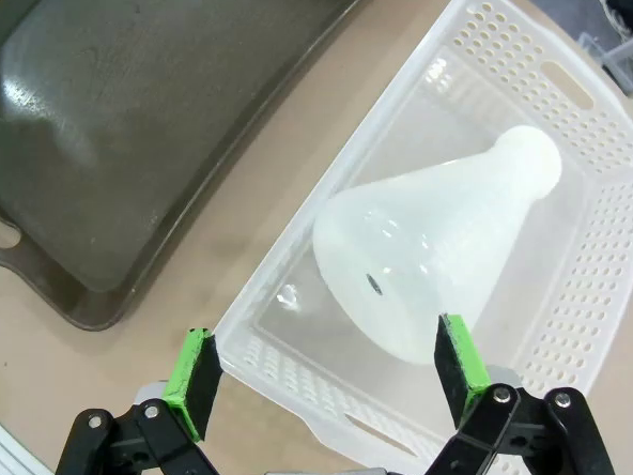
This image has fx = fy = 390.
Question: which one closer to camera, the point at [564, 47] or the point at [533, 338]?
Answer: the point at [564, 47]

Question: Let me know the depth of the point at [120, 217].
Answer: 0.233 metres

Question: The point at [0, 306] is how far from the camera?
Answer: 0.218 metres

